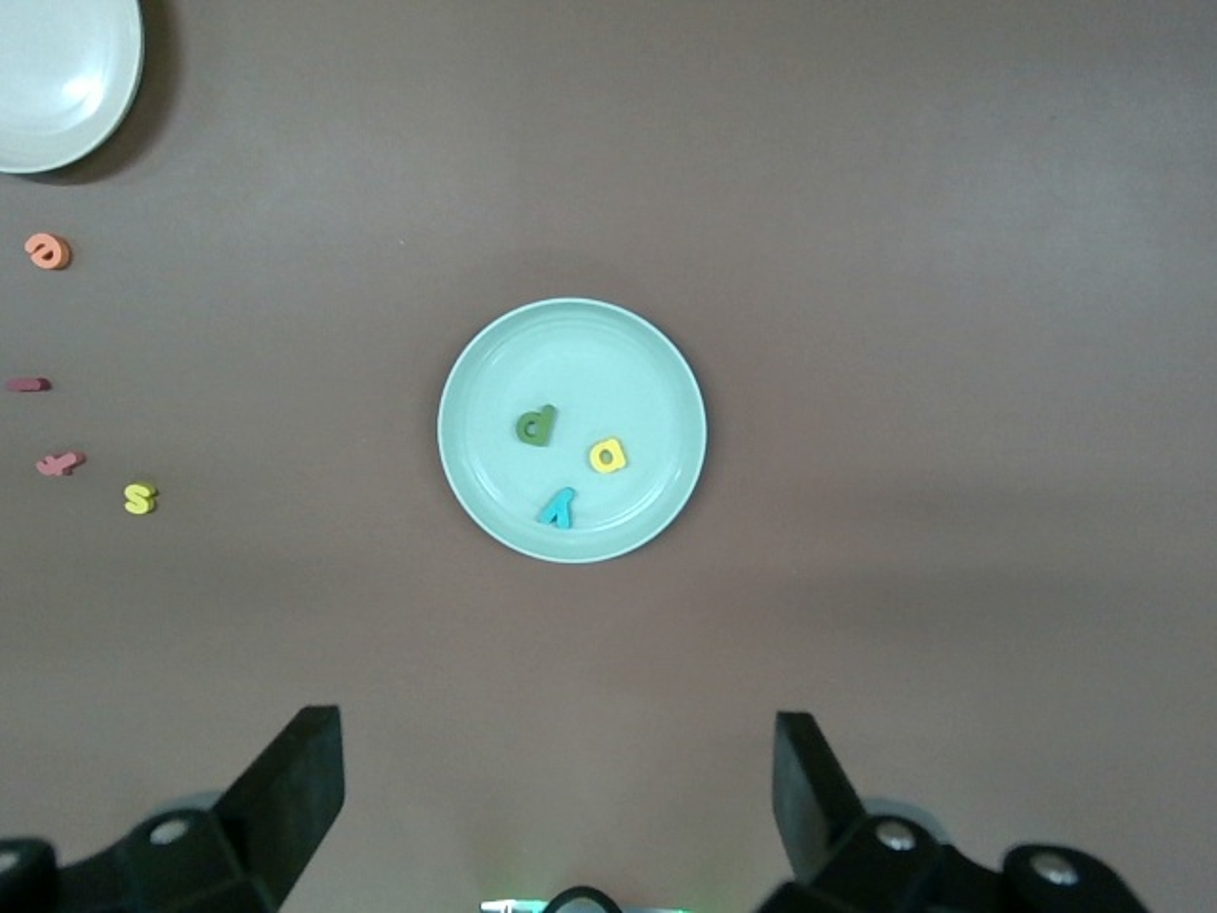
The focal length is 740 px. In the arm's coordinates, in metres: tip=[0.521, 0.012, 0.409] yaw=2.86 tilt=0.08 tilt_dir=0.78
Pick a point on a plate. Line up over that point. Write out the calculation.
Plate: pixel (622, 432)
Going straight down, the gripper lands at: (614, 438)
Error right in the picture ≈ 0.006 m
Error up in the picture ≈ 0.004 m
Picture right, in the arm's axes = (cos(yaw), sin(yaw)) = (cos(2.86), sin(2.86)) = (-0.961, 0.278)
Picture up, in the arm's axes = (-sin(yaw), cos(yaw)) = (-0.278, -0.961)
Move = error right * picture right + error up * picture up = 0.006 * (-0.961, 0.278) + 0.004 * (-0.278, -0.961) = (-0.007, -0.002) m
Target = tip + move = (0.521, 0.012) + (-0.007, -0.002) = (0.514, 0.010) m
Length of the move = sqrt((-0.007)^2 + (-0.002)^2) = 0.007 m
Already lined up (within 0.02 m)? 0.007 < 0.02, so yes
